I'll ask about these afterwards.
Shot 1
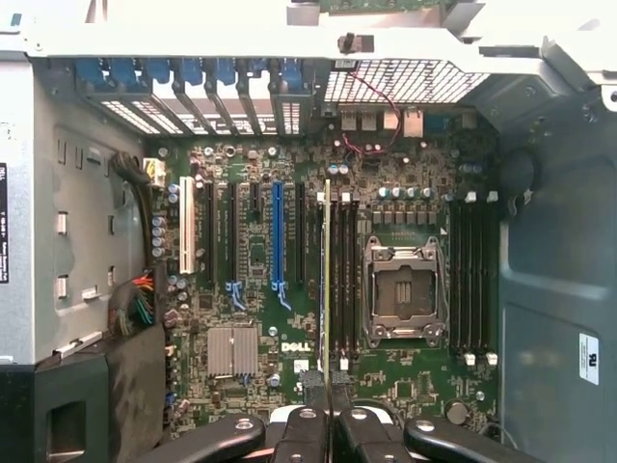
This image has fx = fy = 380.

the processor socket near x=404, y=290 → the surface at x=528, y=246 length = 11 centimetres
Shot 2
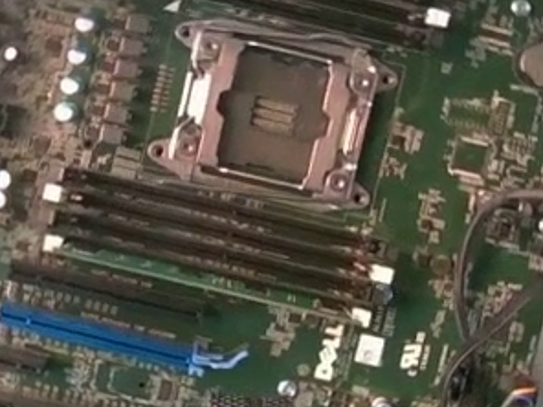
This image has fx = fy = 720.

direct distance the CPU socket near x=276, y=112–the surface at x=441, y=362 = 14 centimetres
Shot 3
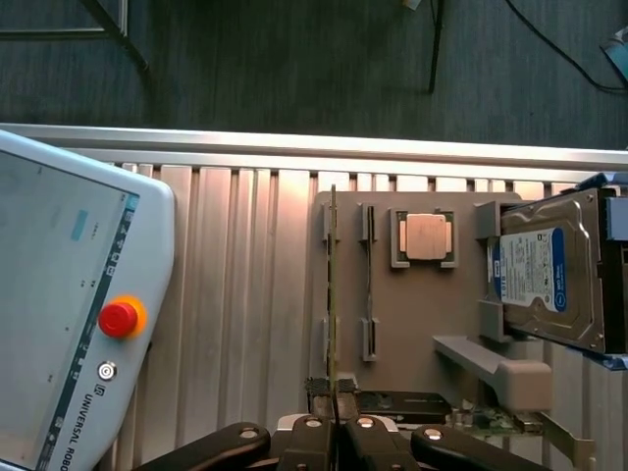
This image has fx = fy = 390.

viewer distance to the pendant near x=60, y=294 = 35 centimetres
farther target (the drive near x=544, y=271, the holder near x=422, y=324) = the holder
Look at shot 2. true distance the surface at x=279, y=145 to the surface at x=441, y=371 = 13 centimetres
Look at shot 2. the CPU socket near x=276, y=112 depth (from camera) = 33 centimetres
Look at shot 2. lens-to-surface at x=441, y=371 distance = 35 centimetres
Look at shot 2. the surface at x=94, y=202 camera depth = 33 centimetres
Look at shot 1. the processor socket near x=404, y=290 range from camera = 35 centimetres
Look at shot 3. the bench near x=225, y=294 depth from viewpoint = 38 centimetres
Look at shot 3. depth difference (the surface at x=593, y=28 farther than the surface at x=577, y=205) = 107 centimetres
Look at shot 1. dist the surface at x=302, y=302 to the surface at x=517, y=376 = 20 centimetres
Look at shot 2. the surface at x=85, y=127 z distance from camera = 33 centimetres
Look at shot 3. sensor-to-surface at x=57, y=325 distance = 35 centimetres
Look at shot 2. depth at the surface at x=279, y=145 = 33 centimetres
